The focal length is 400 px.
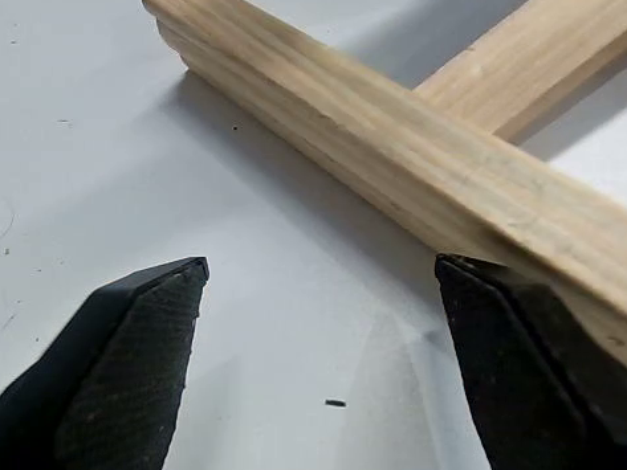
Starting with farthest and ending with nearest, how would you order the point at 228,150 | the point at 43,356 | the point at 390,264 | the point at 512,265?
1. the point at 228,150
2. the point at 390,264
3. the point at 512,265
4. the point at 43,356

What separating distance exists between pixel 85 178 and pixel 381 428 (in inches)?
5.41

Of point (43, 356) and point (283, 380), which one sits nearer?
point (43, 356)

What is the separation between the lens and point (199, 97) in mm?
163

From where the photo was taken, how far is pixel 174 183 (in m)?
0.146

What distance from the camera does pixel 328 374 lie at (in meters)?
0.108

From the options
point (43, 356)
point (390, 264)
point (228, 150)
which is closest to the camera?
point (43, 356)

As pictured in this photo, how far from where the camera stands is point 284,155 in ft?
0.467

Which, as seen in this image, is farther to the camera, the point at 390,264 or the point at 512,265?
the point at 390,264

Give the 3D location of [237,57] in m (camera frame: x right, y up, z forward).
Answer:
(-0.024, 0.056, 0.128)

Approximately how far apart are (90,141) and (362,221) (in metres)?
0.117

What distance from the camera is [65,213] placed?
148mm

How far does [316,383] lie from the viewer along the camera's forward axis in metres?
0.108

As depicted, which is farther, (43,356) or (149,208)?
(149,208)

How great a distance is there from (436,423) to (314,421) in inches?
1.20

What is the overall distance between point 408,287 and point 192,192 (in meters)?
0.081

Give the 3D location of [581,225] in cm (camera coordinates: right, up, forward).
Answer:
(5.8, 0.2, 8.8)

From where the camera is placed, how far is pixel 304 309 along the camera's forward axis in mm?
117

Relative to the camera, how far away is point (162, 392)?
76 millimetres

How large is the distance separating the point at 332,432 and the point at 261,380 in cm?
2.3

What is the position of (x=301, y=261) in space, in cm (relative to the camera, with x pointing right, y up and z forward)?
(-0.4, -0.8, 12.4)

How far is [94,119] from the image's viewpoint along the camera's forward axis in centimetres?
16.8

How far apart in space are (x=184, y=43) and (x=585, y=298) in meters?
0.148
